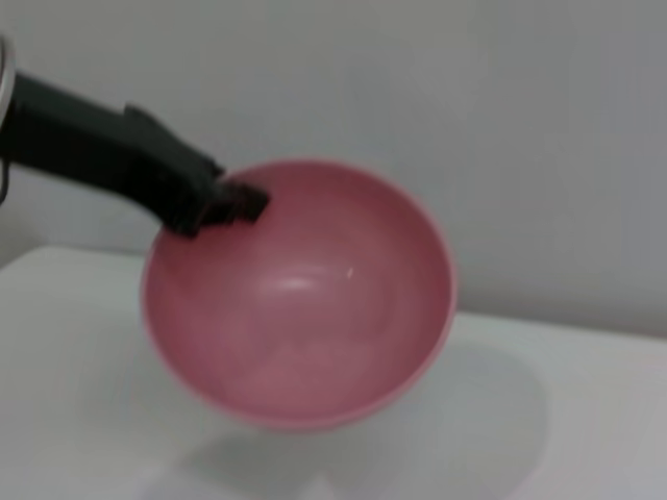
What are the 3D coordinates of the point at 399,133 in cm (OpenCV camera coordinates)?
(4.4, -8.8, 47.1)

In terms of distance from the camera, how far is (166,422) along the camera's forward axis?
464 millimetres

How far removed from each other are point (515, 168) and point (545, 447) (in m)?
0.189

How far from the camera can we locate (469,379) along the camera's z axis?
18.18 inches

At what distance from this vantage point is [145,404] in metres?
0.483

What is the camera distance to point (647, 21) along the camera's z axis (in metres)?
0.360

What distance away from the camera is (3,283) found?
0.683 meters

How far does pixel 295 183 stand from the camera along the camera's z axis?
381 millimetres

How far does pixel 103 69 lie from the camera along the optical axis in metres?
0.546

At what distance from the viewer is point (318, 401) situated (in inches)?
13.59

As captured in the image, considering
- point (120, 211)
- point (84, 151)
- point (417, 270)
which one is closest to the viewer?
point (84, 151)

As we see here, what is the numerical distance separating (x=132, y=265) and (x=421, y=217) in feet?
1.287

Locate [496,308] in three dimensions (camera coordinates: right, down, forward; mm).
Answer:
(133, 49, 538)

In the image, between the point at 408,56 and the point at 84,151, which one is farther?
the point at 408,56

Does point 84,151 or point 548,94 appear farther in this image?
point 548,94

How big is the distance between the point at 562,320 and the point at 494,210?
11.6 cm

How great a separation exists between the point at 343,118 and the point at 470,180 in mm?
107

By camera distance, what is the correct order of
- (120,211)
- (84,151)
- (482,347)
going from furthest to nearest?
(120,211) → (482,347) → (84,151)

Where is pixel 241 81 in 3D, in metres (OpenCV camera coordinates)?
(-0.078, -0.134, 0.500)

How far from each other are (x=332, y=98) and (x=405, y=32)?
78 mm

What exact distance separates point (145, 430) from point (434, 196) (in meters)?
0.277

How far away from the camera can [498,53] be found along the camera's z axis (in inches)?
16.01
